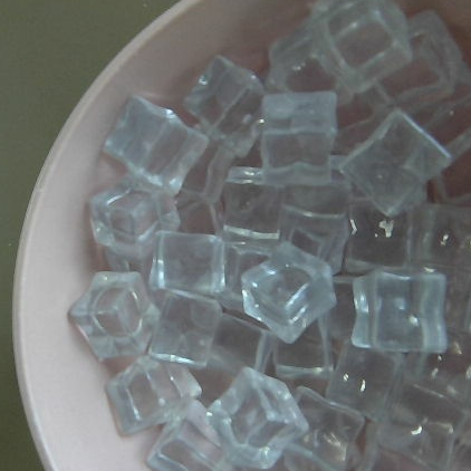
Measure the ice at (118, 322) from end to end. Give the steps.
Physical span ≈ 3.3 cm
Opposite edges: (94, 275), (135, 355)
Span in pixels = √((135 - 94)² + (355 - 275)²) = 90 px
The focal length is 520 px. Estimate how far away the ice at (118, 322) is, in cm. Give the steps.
Distance = focal length · physical span / span in pixels = 520 · 3.3 / 90 = 19.1 cm
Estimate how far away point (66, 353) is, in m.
0.17
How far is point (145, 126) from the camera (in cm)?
18.0
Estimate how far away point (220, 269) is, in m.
0.19
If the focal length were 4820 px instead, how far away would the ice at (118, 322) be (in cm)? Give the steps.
Distance = focal length · physical span / span in pixels = 4820 · 3.3 / 90 = 176.7 cm
